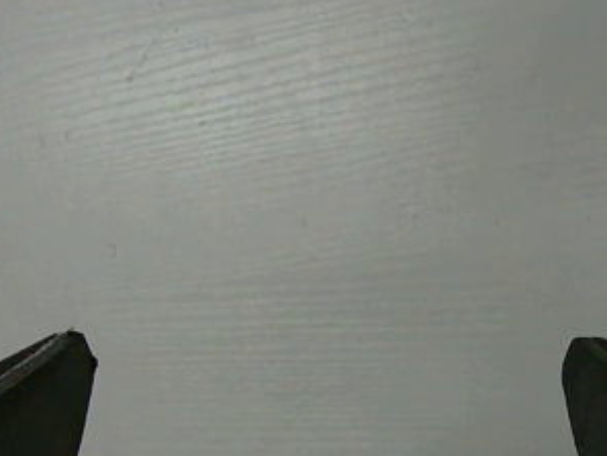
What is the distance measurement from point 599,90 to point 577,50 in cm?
1.6

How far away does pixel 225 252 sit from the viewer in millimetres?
301

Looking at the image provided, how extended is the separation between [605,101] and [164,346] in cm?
18.1

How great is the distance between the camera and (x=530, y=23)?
0.879 feet

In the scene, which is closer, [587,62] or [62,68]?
[587,62]

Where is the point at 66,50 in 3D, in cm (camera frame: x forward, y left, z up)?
(32.8, 9.6, 7.2)

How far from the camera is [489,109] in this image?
271 mm

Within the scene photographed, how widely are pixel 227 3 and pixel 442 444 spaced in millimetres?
179

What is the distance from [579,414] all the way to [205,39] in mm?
216

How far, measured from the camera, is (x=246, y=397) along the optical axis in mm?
296

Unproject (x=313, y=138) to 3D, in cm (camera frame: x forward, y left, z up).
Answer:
(29.2, -0.4, 3.2)

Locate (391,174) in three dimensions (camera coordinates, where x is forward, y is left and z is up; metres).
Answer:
(0.282, -0.031, 0.018)

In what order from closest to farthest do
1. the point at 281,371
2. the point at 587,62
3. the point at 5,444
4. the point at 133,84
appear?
the point at 5,444 → the point at 587,62 → the point at 281,371 → the point at 133,84

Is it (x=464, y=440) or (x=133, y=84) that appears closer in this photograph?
(x=464, y=440)

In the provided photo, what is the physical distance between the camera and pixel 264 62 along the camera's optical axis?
29.9 cm

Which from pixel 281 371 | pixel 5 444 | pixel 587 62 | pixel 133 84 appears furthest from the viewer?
pixel 133 84

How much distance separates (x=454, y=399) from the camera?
27.1 centimetres

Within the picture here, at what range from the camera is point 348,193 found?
0.940 feet

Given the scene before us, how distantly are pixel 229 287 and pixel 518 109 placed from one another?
121 mm

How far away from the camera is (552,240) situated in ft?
0.862

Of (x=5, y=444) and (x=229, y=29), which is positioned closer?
(x=5, y=444)

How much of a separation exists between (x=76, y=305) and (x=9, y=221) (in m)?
0.047

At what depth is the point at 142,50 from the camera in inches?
12.46
